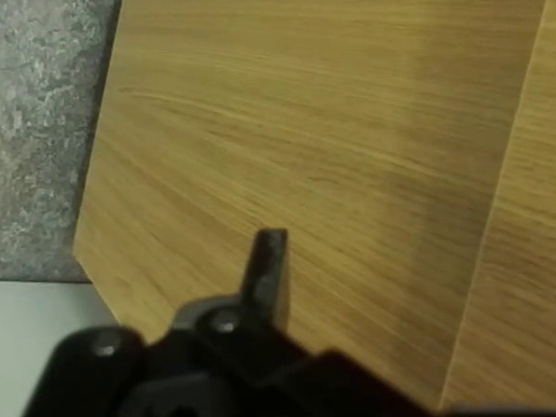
Query: How do the spot at pixel (x=522, y=201) and the spot at pixel (x=231, y=56) compare, which is closer to the camera?
Options: the spot at pixel (x=522, y=201) | the spot at pixel (x=231, y=56)
Result: the spot at pixel (x=522, y=201)
Query: Which is farther away in this picture, the spot at pixel (x=92, y=337) or the spot at pixel (x=482, y=323)?
Options: the spot at pixel (x=482, y=323) | the spot at pixel (x=92, y=337)
Result: the spot at pixel (x=482, y=323)
Query: I want to know how far the spot at pixel (x=447, y=127) is from the camera.
Options: 38.8 centimetres | 17.6 centimetres | 26.1 centimetres
Result: 26.1 centimetres
Query: Let me know the depth of the spot at pixel (x=354, y=318).
Options: 14.9 centimetres | 30.0 centimetres | 7.4 centimetres | 60.2 centimetres
Result: 30.0 centimetres
